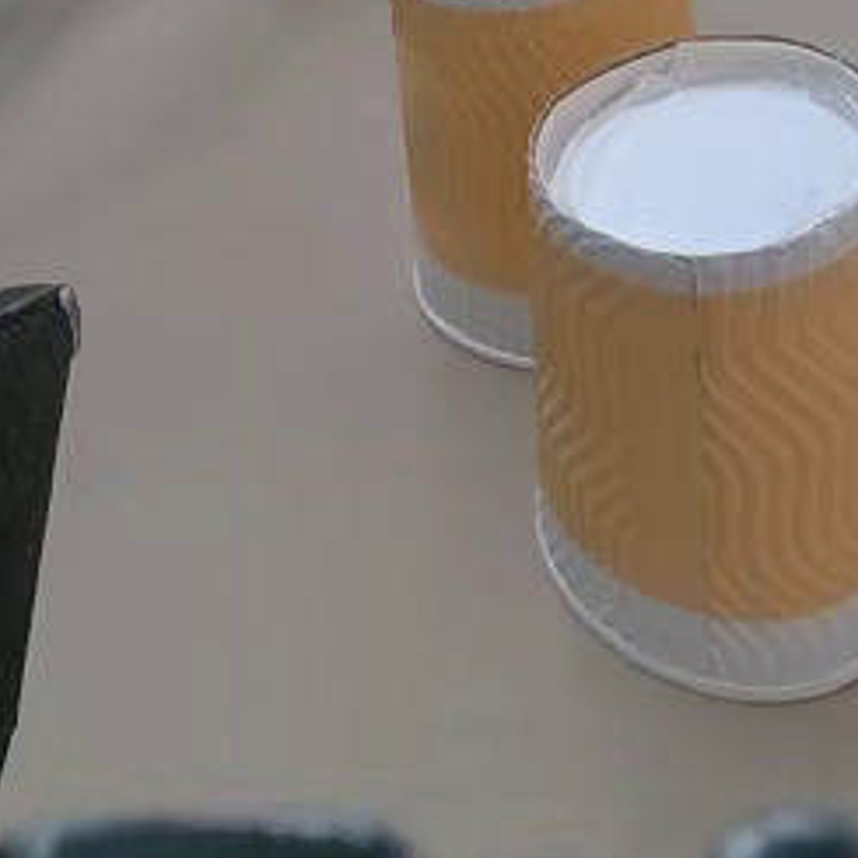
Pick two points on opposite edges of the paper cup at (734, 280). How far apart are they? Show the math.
Actual size: about 10.3 cm
Opposite edges: (730, 39), (741, 698)
Size in pixels = sqrt((741 - 730)^2 + (698 - 39)^2) = 659 px
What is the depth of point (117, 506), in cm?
27.5
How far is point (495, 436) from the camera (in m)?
0.274
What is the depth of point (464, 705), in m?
0.229
